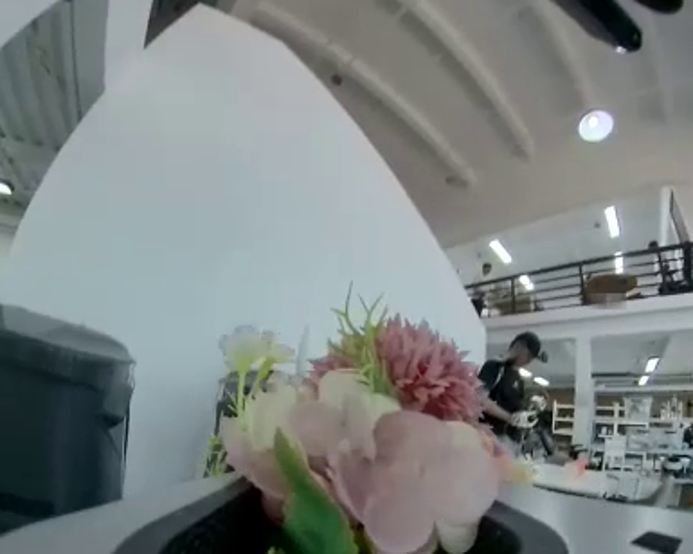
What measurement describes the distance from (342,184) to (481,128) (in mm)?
4587

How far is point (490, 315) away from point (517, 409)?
4.120 meters

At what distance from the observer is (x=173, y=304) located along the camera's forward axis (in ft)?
3.699

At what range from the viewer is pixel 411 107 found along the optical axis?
4.894 metres

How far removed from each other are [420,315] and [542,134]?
5113mm

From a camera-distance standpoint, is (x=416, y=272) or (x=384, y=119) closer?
(x=416, y=272)

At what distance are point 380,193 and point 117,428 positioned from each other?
227.1cm

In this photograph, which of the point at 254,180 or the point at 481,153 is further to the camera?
the point at 481,153

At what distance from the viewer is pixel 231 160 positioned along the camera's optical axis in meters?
1.495

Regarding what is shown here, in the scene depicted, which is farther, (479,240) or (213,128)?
(479,240)

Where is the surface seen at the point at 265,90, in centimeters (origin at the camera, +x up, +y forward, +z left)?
(134.6, 179.0, 55.0)

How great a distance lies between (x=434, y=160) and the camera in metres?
5.711

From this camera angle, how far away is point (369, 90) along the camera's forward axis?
15.090 ft

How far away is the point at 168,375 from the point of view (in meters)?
1.020

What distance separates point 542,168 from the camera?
5.043 m

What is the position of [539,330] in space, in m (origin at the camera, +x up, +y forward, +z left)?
(-0.773, 4.076, -3.303)

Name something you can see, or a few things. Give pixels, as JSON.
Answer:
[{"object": "flowers", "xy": [382, 452]}]

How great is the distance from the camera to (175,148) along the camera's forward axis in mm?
1307
